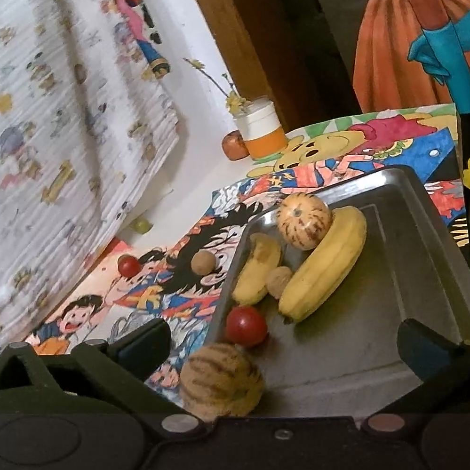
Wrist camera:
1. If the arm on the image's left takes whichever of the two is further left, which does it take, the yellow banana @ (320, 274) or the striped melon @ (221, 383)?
the striped melon
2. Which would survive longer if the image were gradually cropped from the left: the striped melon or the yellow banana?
the yellow banana
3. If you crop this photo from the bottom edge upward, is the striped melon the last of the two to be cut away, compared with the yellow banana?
no
